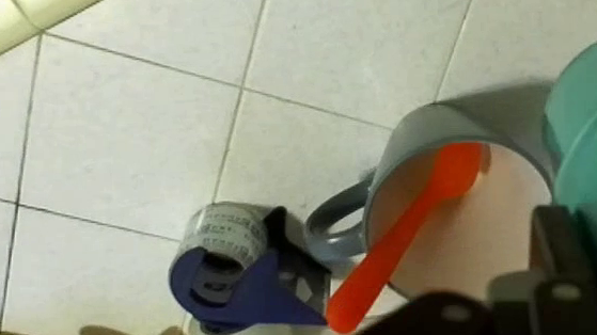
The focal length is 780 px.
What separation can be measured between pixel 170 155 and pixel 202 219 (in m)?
0.042

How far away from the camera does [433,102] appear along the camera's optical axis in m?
0.458

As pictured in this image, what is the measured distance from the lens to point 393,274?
1.287 feet

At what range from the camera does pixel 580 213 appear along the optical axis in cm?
15.3

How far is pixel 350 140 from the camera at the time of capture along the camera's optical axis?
0.470m

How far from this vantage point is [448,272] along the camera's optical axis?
40.9cm

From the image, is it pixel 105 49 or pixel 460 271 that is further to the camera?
pixel 105 49

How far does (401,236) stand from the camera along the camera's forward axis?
1.294ft

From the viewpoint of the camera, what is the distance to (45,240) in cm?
50.5

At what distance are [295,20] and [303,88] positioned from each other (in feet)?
0.129

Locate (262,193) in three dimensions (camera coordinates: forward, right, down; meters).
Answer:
(0.487, -0.021, 0.016)

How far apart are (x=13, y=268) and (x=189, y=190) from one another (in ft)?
0.397

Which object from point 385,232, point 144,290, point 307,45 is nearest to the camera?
point 385,232

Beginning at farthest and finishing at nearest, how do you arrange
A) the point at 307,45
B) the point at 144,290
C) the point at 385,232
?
the point at 144,290, the point at 307,45, the point at 385,232

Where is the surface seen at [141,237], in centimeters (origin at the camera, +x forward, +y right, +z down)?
(50.2, -9.4, 4.3)

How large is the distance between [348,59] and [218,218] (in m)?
0.120

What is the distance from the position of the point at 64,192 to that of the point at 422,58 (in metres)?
0.225

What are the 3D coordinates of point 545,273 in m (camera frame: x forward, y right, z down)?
(0.138, 0.045, 0.019)

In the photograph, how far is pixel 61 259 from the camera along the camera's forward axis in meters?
0.511

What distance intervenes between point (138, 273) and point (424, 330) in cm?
41.9

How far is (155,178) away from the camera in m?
0.485

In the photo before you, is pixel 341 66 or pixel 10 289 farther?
pixel 10 289
